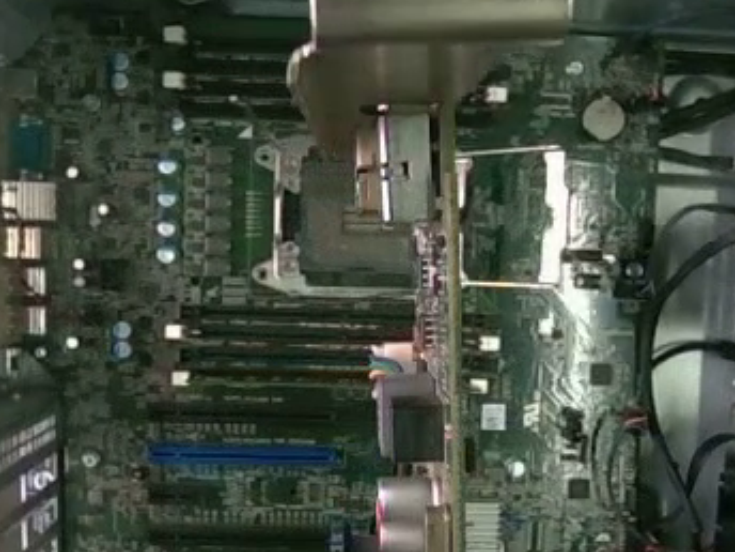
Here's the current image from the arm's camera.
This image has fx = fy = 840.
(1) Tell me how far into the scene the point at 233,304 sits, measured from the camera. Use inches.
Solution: From the viewpoint of this photo, the point at 233,304 is 16 in away.
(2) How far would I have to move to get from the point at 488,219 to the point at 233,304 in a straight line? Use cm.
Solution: A straight line from the point at 488,219 to the point at 233,304 would be 13 cm long.
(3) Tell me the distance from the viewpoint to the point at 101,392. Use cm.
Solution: The camera sees the point at 101,392 at a depth of 40 cm.
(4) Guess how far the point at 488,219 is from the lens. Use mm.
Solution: The estimated depth of the point at 488,219 from the camera is 411 mm.
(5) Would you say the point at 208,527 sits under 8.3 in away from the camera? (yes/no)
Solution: no
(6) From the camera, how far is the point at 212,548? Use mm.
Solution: The camera is separated from the point at 212,548 by 405 mm.
